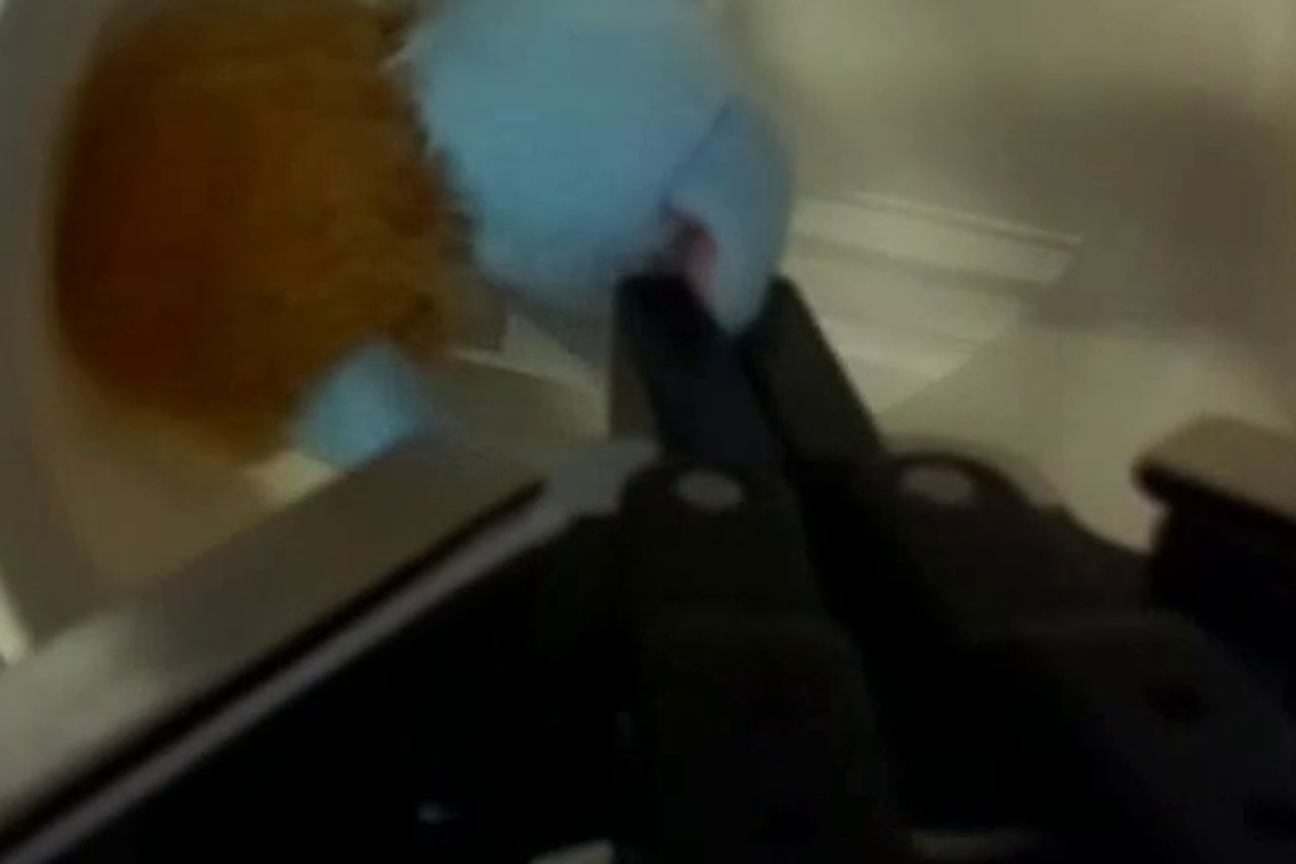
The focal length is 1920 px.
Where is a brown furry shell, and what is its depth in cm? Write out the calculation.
Position in the image: (265, 244)
Endpoints: (55, 271), (434, 168)
Apparent size = √((434 − 55)² + (271 − 168)²) = 393 px
Actual size ≈ 3.6 cm
Depth = focal length × actual size ÷ apparent size = 1920 × 3.6 ÷ 393 = 17.6 cm
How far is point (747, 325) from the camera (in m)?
0.158
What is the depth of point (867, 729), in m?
0.094
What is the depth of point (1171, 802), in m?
0.089
